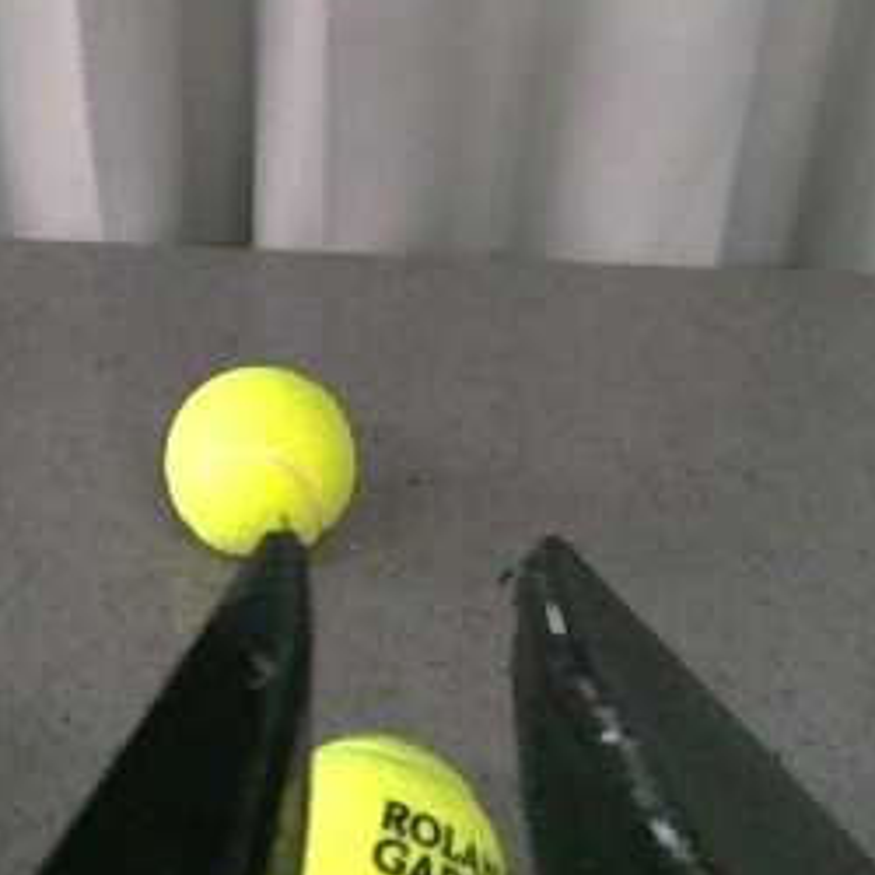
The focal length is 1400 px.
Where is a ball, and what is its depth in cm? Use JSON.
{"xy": [260, 460], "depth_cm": 47.0}
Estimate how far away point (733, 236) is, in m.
0.71
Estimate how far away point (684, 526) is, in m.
0.52
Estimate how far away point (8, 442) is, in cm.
56.3
